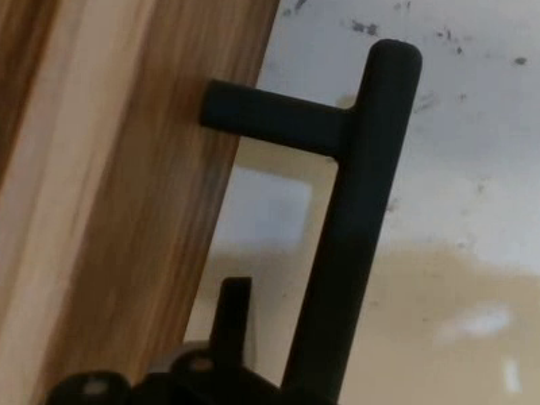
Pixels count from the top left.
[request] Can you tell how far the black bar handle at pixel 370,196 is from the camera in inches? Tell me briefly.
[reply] About 8.1 inches from the camera.
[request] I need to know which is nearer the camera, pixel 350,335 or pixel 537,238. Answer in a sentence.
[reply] Pixel 350,335 is closest.
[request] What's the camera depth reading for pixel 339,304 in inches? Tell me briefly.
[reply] 8.0 inches from the camera.
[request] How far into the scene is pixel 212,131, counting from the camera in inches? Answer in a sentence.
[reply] The depth is 9.6 inches.
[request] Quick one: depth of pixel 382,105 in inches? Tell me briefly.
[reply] Looks like 8.2 inches.
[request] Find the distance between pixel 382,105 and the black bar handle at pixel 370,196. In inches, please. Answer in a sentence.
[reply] The distance is about 0.9 inches.
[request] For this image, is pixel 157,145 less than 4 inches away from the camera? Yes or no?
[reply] No.
